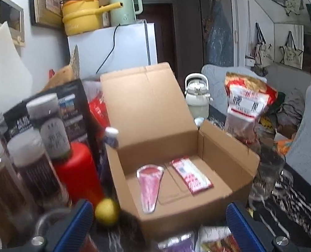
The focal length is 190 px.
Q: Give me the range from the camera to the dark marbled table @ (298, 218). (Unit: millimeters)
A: 299mm
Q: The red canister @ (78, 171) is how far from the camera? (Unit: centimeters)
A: 33cm
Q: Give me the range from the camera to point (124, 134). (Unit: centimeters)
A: 49cm
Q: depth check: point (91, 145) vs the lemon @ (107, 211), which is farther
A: Point (91, 145)
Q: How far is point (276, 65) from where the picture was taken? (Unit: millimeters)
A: 2055mm
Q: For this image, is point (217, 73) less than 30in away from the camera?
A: No
